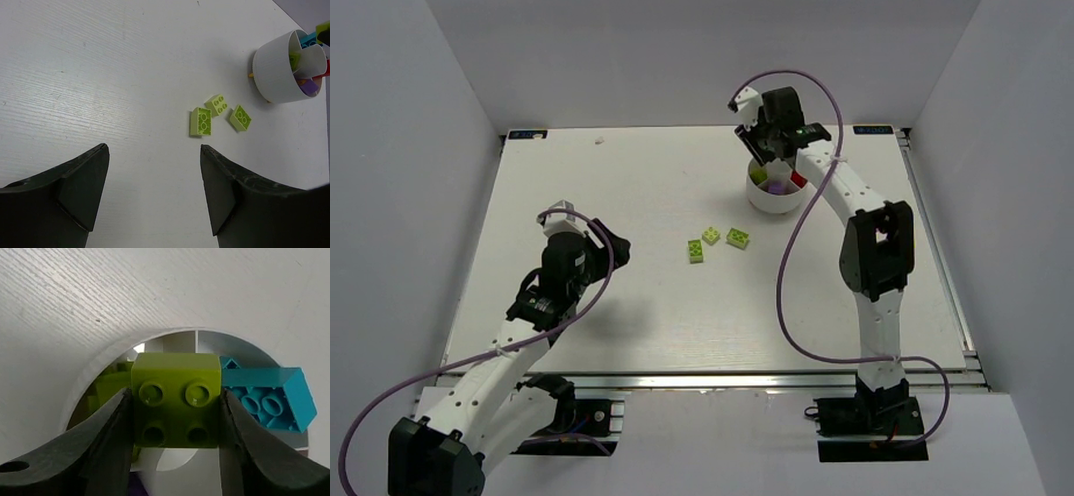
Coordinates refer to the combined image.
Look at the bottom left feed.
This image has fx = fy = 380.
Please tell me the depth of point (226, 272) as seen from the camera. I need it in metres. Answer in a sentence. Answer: Looking through the camera, point (226, 272) is about 0.303 metres away.
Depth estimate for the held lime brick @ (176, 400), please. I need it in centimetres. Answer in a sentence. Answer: The held lime brick @ (176, 400) appears at a camera distance of 13.7 centimetres.
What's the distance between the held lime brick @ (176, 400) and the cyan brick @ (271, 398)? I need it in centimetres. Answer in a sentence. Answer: Taking depth into account, the held lime brick @ (176, 400) and the cyan brick @ (271, 398) are 9.2 centimetres apart.
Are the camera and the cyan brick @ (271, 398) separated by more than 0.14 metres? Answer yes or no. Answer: Yes
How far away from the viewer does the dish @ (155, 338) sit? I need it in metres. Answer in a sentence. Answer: The camera is separated from the dish @ (155, 338) by 0.203 metres.
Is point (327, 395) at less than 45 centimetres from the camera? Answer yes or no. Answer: Yes
